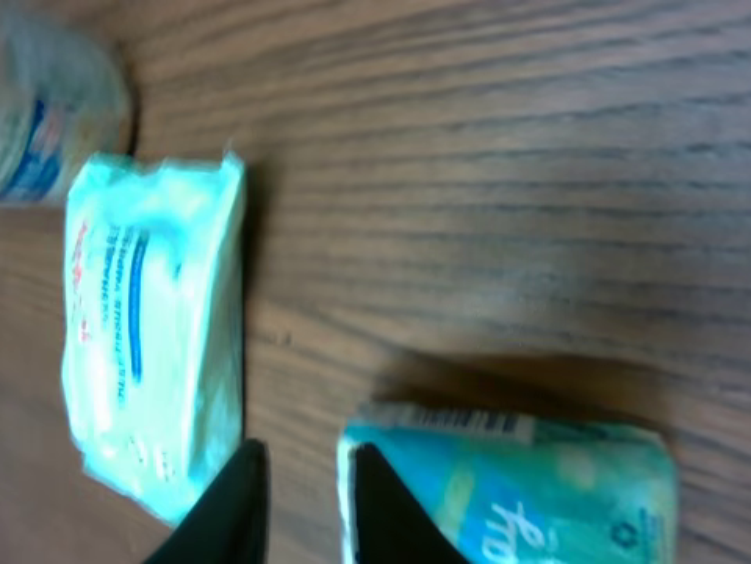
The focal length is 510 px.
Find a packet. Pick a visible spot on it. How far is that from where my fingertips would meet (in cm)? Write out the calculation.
Where the fingertips would meet: pixel (313, 466), depth ≈ 9.5 cm
Packet: pixel (154, 220), depth ≈ 15.6 cm
Forward = object depth − fingertip depth = 15.6 − 9.5 = 6.1 cm
Right of the fingertips ≈ -4.9 cm
Down from the fingertips ≈ -5.3 cm
Straight-line distance = √(forward² + right² + down²) = √(6.1² + (-4.9)² + (-5.3)²) = 9.5 cm
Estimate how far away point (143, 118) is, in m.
0.191
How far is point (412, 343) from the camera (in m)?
0.147
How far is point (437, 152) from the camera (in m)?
0.140
